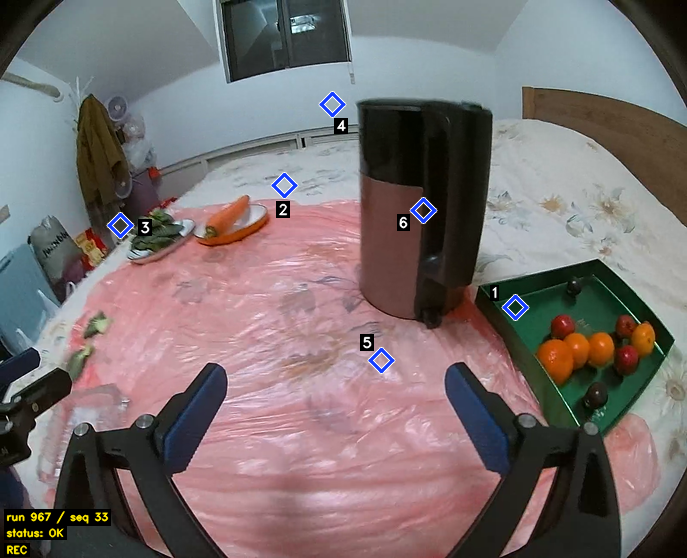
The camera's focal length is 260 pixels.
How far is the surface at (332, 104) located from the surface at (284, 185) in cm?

132.7

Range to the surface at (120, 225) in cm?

149.2

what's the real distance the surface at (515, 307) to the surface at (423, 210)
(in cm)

18.2

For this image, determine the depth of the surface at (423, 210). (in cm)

22.5

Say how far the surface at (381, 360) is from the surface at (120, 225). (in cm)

219.9

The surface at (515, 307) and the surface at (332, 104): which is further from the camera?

surface at (332, 104)

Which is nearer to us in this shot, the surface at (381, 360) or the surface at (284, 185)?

surface at (381, 360)

